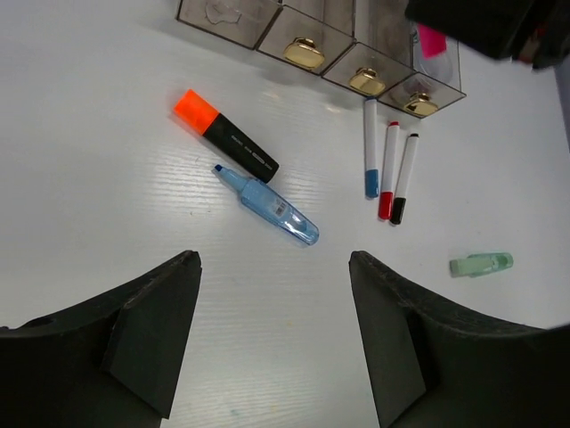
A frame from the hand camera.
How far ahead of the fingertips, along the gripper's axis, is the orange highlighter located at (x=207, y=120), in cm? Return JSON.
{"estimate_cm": 17.3}
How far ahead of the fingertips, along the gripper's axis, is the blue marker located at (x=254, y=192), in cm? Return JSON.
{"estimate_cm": 13.4}
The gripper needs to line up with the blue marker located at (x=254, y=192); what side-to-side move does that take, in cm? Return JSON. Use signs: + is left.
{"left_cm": 2.3}
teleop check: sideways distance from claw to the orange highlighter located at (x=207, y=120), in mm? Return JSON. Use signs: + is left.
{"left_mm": 63}
